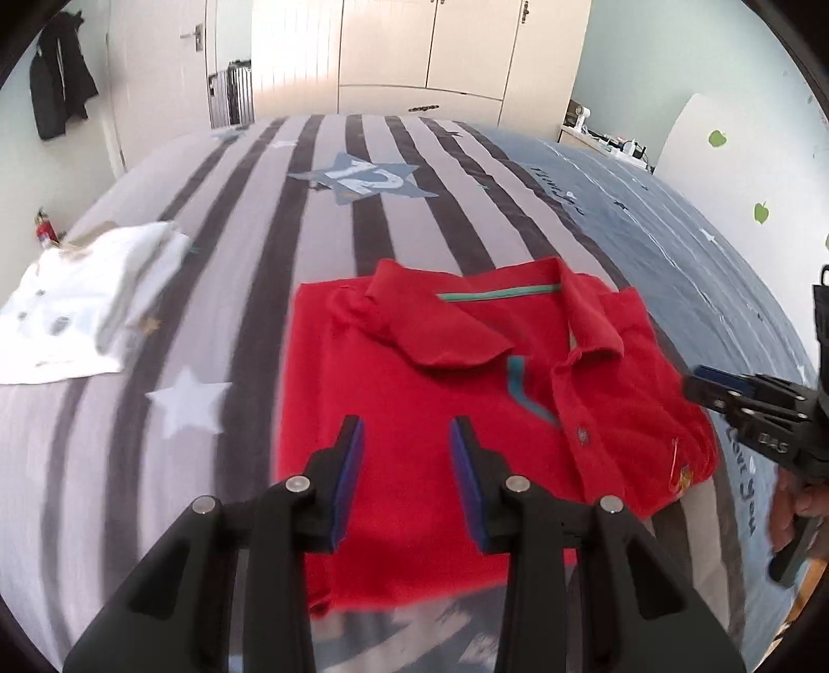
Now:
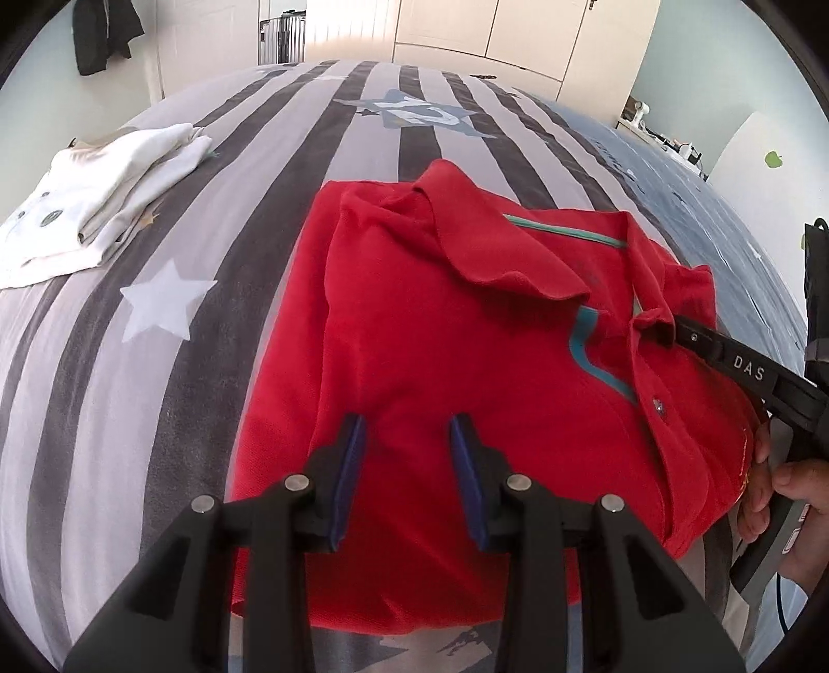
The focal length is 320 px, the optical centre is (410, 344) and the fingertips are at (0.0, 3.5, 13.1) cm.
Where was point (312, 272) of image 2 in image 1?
[303, 369]
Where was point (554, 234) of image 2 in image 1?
[487, 300]
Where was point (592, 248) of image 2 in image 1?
[524, 302]
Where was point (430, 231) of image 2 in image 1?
[383, 328]
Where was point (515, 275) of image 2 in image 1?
[448, 356]
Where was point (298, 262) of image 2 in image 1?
[290, 360]
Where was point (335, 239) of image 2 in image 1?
[314, 340]
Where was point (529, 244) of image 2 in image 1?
[461, 321]
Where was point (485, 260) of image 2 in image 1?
[426, 346]
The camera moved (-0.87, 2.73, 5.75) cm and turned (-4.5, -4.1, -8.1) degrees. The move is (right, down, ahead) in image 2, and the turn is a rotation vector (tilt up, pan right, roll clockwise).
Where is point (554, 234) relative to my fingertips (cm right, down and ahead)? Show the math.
In image 1: (487, 300)
Lens distortion: too large to triangulate
Depth by eye ≈ 18.7 cm
Right of the camera ≈ 9.5 cm
Down from the camera ≈ -7.3 cm
Offset = (right, down, depth) - fingertips = (9.5, -7.3, 18.7) - (0.0, 3.5, 13.1) = (9.5, -10.8, 5.6) cm
Between the fingers? no
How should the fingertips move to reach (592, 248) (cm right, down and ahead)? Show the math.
In image 1: (524, 302)
Lens distortion: too large to triangulate
Depth by eye ≈ 19.0 cm
Right of the camera ≈ 12.7 cm
Down from the camera ≈ -6.7 cm
Offset = (right, down, depth) - fingertips = (12.7, -6.7, 19.0) - (0.0, 3.5, 13.1) = (12.7, -10.2, 5.9) cm
Between the fingers? no
